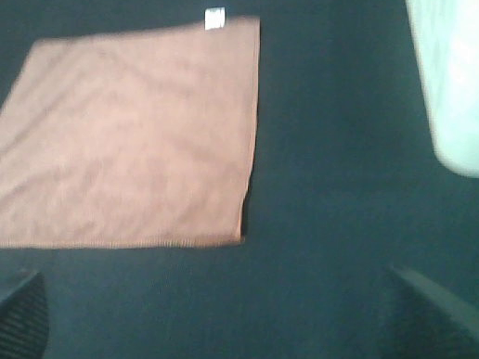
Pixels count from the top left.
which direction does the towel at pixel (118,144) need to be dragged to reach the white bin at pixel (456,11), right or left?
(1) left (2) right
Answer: 2
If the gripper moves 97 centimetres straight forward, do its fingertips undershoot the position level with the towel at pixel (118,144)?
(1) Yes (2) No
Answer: 2
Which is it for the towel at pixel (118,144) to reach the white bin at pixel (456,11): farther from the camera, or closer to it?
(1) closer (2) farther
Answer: 1
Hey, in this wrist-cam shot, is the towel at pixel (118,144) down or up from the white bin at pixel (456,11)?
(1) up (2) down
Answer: 2
